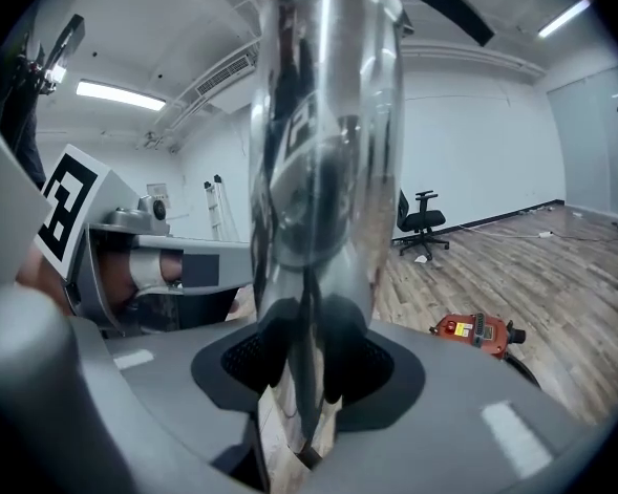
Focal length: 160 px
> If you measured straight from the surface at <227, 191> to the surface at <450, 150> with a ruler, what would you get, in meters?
about 3.84 meters
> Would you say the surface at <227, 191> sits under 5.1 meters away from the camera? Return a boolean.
true
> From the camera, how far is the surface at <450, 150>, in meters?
about 1.66 meters
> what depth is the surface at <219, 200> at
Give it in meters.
about 2.53 meters
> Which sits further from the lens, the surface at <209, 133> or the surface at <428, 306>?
the surface at <209, 133>
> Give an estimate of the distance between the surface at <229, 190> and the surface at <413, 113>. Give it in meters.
about 3.34 meters
